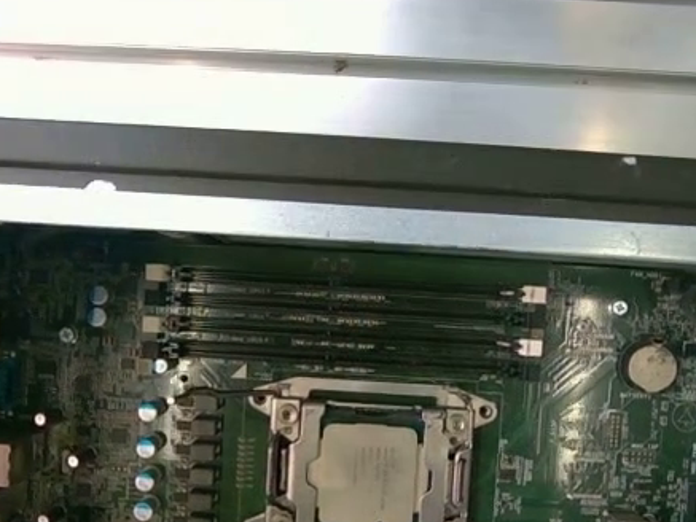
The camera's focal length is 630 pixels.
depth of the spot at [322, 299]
About 26.4 centimeters
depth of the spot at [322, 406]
About 25.6 centimeters
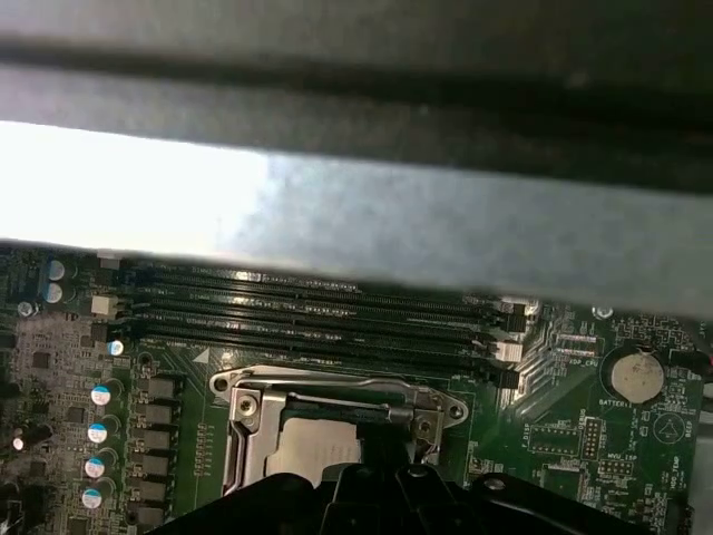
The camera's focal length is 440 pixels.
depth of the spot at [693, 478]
About 18.9 centimeters
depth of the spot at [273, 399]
About 17.3 centimeters
